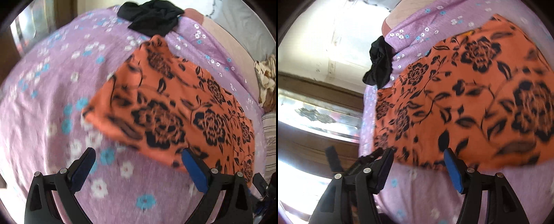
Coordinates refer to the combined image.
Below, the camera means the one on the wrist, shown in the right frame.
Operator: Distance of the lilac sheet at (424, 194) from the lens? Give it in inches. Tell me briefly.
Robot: The depth of the lilac sheet at (424, 194) is 5.8 in.
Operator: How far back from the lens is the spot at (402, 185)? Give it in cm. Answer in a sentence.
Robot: The spot at (402, 185) appears at a camera distance of 20.5 cm.
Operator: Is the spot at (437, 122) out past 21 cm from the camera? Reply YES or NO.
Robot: NO.
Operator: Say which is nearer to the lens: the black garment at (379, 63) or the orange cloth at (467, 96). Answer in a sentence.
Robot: Between the black garment at (379, 63) and the orange cloth at (467, 96), the one that comes first in depth is the orange cloth.
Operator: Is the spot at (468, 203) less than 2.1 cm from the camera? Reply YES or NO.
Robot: NO.
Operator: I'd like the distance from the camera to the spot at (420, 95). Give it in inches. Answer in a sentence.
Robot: The z-distance from the camera to the spot at (420, 95) is 7.7 in.
